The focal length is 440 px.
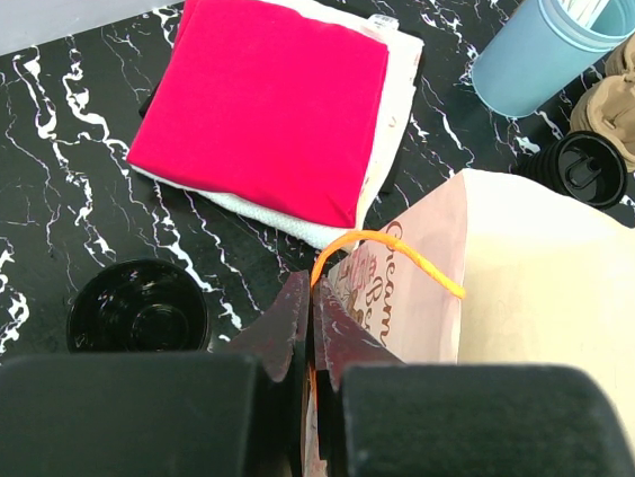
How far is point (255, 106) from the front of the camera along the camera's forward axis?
437 mm

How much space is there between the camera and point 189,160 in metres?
0.409

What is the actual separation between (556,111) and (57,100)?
24.30 inches

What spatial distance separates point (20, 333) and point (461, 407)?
1.538 ft

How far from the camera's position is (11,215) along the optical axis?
42.5cm

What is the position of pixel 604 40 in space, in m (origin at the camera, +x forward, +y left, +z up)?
(0.430, -0.287, 0.198)

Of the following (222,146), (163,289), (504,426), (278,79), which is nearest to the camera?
(504,426)

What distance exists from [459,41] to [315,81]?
0.255 m

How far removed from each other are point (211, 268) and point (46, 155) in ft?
0.673

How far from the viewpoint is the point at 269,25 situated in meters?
0.468

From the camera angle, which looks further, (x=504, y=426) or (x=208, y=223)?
(x=208, y=223)

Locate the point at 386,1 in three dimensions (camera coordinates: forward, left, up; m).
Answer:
(0.581, -0.093, 0.319)

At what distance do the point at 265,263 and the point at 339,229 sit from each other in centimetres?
8.5

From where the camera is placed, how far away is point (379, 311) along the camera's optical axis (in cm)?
27.1

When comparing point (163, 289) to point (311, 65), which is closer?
point (163, 289)

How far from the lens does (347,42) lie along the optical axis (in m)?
0.481

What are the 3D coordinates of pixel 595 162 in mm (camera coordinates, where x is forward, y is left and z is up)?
(483, -310, 84)

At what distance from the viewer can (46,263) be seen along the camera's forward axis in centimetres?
42.0

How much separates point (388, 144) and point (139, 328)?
0.323 metres

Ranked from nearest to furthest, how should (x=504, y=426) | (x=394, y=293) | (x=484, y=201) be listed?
(x=504, y=426), (x=484, y=201), (x=394, y=293)

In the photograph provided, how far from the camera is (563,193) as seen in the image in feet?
1.490

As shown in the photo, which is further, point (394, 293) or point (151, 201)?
point (151, 201)

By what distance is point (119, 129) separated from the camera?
0.468m
